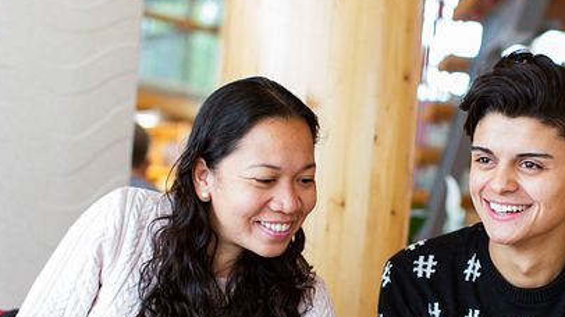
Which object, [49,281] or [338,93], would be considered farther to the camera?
[338,93]

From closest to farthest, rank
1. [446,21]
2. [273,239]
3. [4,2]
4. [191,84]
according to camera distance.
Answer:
[273,239]
[4,2]
[446,21]
[191,84]

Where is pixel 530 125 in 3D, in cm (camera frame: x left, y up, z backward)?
(-47, 6, -208)

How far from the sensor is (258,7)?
2810mm

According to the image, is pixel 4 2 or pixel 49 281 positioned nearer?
pixel 49 281

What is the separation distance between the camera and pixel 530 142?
6.81ft

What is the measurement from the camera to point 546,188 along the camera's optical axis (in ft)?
6.73

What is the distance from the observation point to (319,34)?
8.93 feet

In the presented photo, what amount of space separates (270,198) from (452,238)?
0.44 meters

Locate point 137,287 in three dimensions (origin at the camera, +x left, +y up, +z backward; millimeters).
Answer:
(270, -239, -2054)

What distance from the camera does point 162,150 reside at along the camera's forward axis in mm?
11753

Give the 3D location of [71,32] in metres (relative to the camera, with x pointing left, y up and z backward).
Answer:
(0.64, 0.38, -3.37)

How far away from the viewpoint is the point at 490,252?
2.16 meters

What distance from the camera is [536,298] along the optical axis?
208cm

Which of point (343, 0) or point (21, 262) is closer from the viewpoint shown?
point (343, 0)

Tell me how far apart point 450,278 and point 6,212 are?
159 cm

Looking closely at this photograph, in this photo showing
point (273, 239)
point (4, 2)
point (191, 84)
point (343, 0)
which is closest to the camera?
point (273, 239)

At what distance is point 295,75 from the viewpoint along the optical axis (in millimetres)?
2741

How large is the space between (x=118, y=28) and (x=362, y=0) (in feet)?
3.38

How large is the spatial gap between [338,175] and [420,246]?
1.82ft

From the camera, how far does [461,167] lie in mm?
4705

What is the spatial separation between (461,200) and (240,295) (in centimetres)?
275

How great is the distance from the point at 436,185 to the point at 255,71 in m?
2.25
